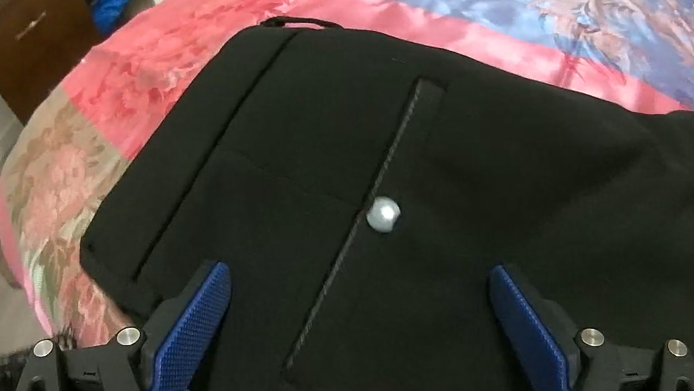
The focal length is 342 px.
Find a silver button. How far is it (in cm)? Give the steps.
Pixel: (382, 217)
Opposite edges: (374, 230), (391, 198)
Size in pixels = √((391 − 374)² + (230 − 198)²) = 36 px
True size ≈ 1.2 cm
Depth = focal length × true size ÷ size in pixels = 342 × 1.2 ÷ 36 = 11.4 cm
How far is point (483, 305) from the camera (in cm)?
9.6
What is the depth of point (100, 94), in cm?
21.6
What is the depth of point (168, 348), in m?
0.06
